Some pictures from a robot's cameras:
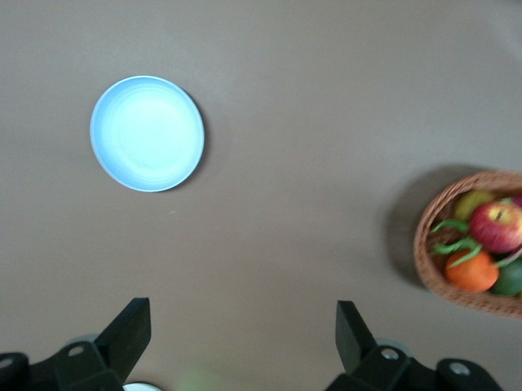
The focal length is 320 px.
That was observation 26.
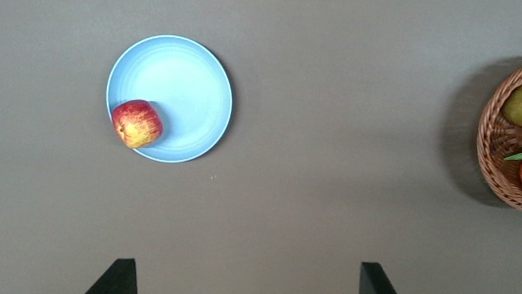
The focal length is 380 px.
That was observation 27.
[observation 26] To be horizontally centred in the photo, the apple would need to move left.
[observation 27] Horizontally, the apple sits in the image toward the left.
